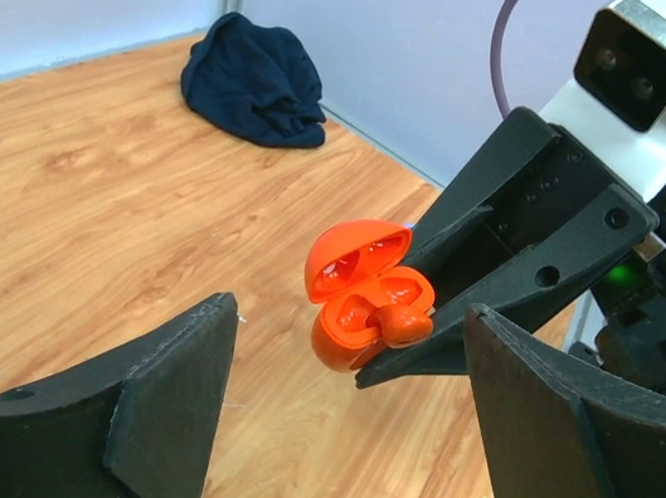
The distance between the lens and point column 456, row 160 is 31 in.
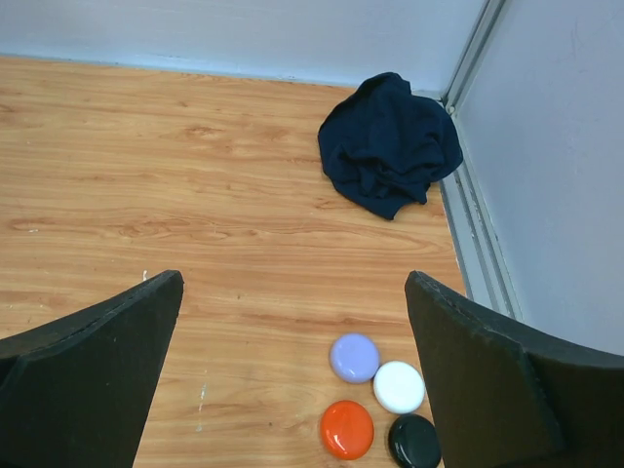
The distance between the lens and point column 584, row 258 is 15 in.
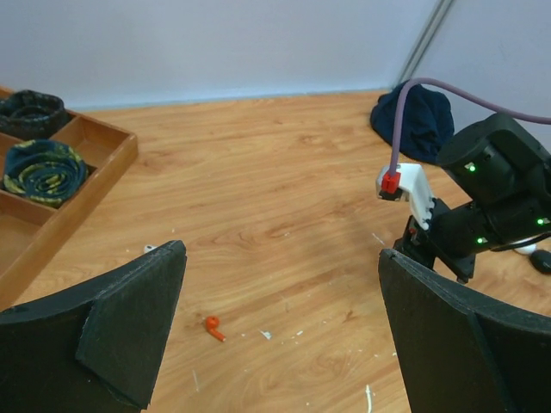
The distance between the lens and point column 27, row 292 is 14 in.
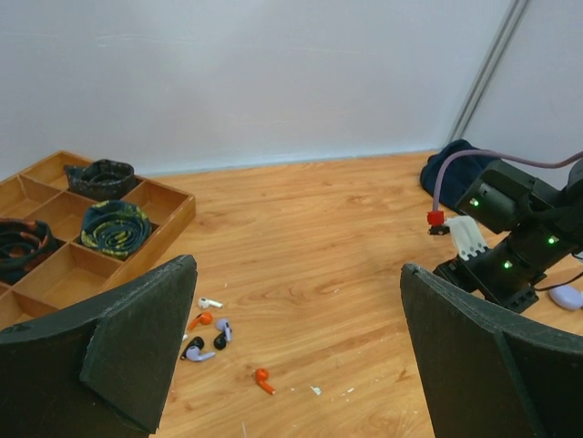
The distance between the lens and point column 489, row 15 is 32 in.
